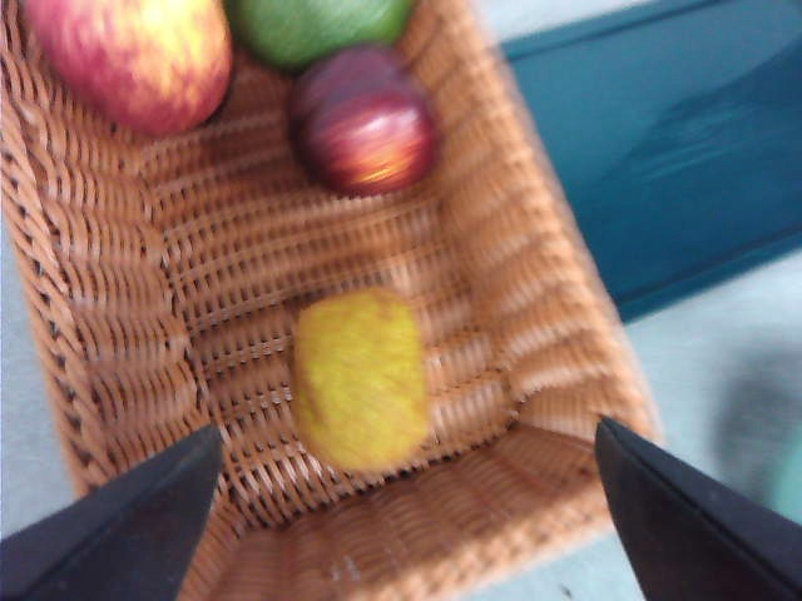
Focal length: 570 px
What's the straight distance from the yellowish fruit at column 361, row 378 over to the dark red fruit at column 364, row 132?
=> 0.098 meters.
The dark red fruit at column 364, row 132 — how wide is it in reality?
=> 0.058 meters.
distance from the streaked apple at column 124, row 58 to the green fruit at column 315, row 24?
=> 0.076 meters.
